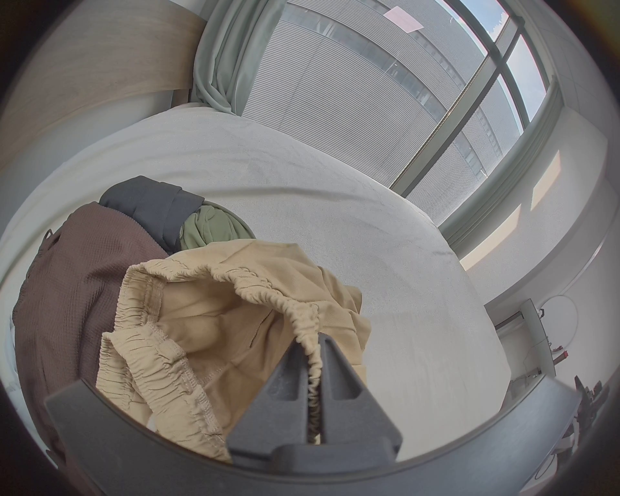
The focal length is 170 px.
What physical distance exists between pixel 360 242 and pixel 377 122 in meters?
1.046

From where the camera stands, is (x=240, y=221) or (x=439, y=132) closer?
(x=240, y=221)

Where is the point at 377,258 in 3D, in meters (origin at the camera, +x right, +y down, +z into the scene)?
(0.171, 0.026, 0.402)

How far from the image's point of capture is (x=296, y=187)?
0.433m

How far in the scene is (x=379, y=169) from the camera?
1.198 metres

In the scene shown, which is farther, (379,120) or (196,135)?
(379,120)

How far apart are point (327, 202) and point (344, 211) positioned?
0.187ft

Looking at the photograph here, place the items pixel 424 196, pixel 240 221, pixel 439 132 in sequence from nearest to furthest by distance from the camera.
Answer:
pixel 240 221 → pixel 439 132 → pixel 424 196

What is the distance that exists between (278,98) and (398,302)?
115.1 cm

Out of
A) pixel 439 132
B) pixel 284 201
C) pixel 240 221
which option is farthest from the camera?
pixel 439 132

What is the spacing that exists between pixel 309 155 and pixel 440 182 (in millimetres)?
1225

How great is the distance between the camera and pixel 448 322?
0.381 meters

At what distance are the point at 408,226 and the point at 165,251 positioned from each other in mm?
861

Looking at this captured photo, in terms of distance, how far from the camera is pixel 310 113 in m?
0.864

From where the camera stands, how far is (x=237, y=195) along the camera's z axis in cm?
30.9

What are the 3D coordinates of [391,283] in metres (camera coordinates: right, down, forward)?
(0.192, 0.083, 0.363)

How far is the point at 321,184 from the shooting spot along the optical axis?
0.533 m

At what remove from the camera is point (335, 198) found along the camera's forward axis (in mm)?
513

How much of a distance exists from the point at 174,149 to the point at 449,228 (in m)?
2.068

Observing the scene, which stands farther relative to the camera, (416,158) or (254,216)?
(416,158)

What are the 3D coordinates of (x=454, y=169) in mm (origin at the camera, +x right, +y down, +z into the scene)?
(1239, -674, 1067)

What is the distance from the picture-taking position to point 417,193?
1244 mm

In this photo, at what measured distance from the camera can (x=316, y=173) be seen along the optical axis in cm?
59.1
